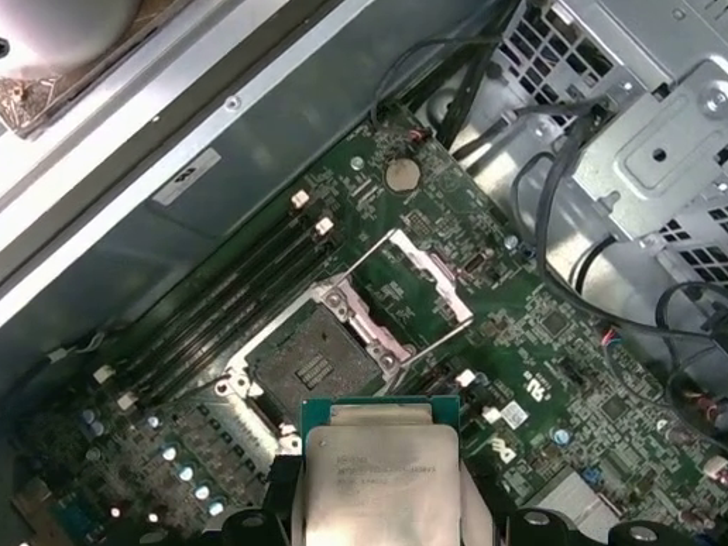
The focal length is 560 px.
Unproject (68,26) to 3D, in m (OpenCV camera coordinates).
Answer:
(-0.173, -0.144, 0.317)

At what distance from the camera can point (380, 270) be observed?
327 mm

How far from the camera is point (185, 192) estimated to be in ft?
0.76

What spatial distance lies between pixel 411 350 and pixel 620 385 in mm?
122

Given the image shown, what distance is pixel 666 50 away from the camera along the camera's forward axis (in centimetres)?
25.1

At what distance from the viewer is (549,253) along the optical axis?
34.1cm

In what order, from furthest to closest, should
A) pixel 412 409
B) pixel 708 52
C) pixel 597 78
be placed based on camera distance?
pixel 597 78 > pixel 708 52 > pixel 412 409

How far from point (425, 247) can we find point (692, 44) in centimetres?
16.2

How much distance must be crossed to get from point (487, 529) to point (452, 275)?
211 millimetres

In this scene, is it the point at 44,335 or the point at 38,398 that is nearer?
the point at 44,335

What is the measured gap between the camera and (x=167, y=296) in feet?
1.06

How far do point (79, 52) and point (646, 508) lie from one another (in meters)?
0.43

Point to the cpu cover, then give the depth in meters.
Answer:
(360, 318), 0.317 meters

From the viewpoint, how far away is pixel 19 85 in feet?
1.13

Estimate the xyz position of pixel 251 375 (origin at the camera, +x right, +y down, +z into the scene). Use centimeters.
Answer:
(-6.4, 5.9, 32.0)

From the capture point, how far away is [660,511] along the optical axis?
0.32 m

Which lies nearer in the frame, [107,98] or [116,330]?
[116,330]

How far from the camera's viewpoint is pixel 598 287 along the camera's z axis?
340mm
